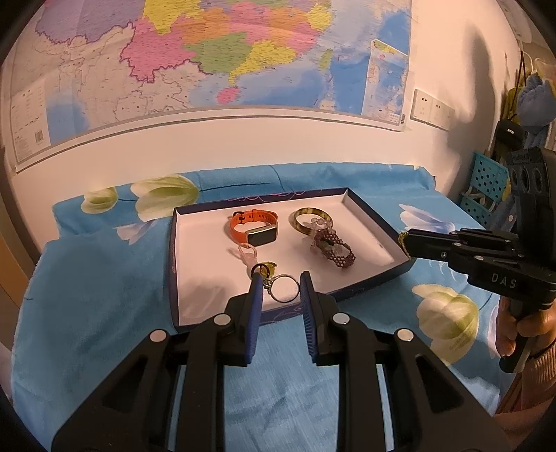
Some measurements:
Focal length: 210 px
camera range to pixel (309, 170): 413 millimeters
camera range to pixel (179, 167): 335 millimeters
camera range to pixel (255, 164): 385 millimeters
camera range to pixel (365, 134): 426 millimeters
camera range to pixel (341, 160): 445 millimeters
camera range to pixel (362, 111): 389 millimeters
